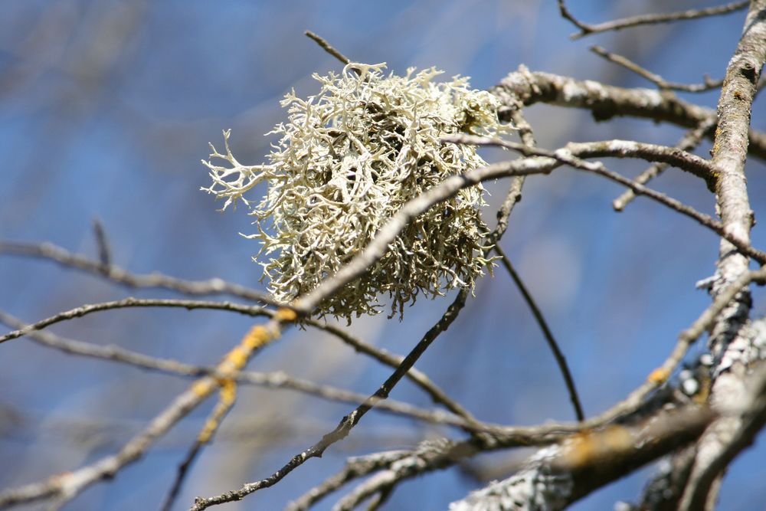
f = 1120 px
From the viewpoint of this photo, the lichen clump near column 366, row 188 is 232 millimetres away.
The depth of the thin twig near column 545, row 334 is 277 millimetres.
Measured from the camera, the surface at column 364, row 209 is 231 millimetres away.
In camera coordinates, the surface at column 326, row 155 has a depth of 241 millimetres.
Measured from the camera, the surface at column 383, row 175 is 236 millimetres away.
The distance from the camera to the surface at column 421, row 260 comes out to 237 millimetres.
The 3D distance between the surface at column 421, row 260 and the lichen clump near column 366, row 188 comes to 20 millimetres.
